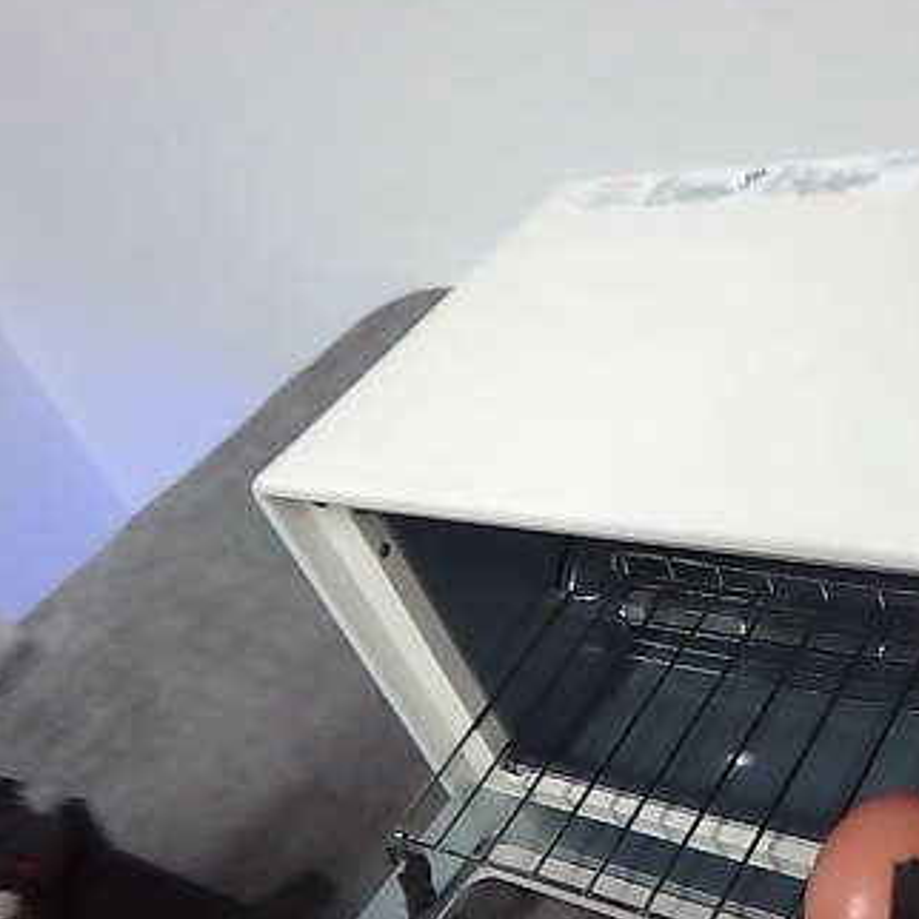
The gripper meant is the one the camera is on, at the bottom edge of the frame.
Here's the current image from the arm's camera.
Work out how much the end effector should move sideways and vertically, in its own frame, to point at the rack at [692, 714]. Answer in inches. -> right 1.4 inches, down 6.7 inches
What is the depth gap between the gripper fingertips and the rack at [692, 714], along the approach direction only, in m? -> 0.384 meters
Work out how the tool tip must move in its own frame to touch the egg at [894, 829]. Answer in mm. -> right 81 millimeters, down 124 millimeters, forward 218 millimeters
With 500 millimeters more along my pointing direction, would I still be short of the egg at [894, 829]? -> no
